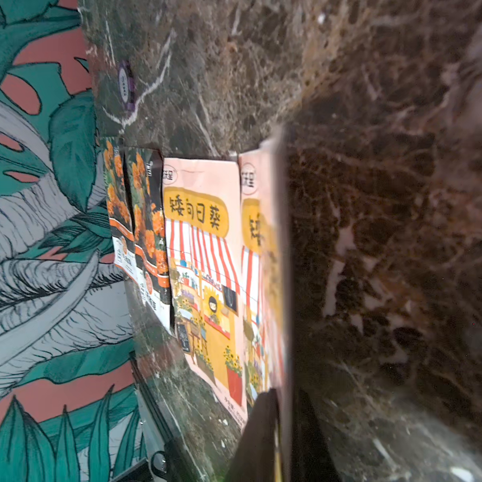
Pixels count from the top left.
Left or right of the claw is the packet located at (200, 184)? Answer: left
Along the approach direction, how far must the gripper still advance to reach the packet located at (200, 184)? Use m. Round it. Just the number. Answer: 0.11
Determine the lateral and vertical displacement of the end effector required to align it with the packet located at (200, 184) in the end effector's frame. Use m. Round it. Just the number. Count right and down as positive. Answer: -0.05, -0.04
